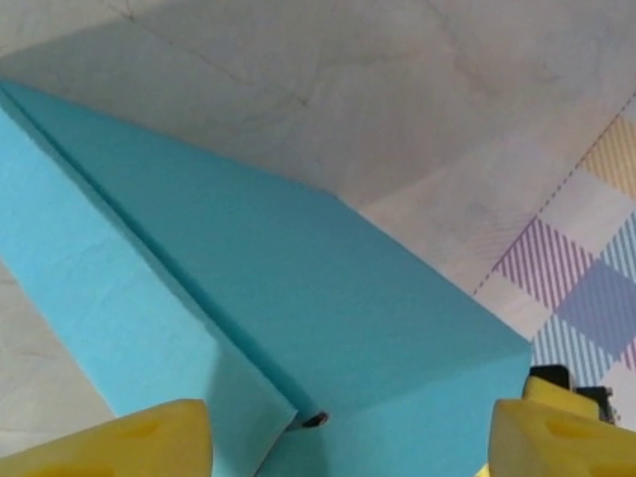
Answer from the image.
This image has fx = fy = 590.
- Could you check if the spot at x=156, y=255 is closer to the camera than 9 centimeters?
= No
- By what amount is the spot at x=426, y=447 deeper than the spot at x=47, y=470, in centimeters? Digits only.
= 7.8
- Find the depth of the spot at x=245, y=413. (in centimeters) Digits only.
= 11.0
- Relative to the camera, is the spot at x=251, y=230 farther off than the spot at x=594, y=312?
= No
- Check whether the distance from the camera to the spot at x=635, y=291 is below 40 centimeters.
= No
- Please give distance of the spot at x=47, y=470 from the spot at x=635, y=291. (in centimeters) Digits only.
= 74.6
- Give the 3D distance separating the spot at x=594, y=312 and the spot at x=245, y=413. (in centimeters) Digits only.
= 69.0
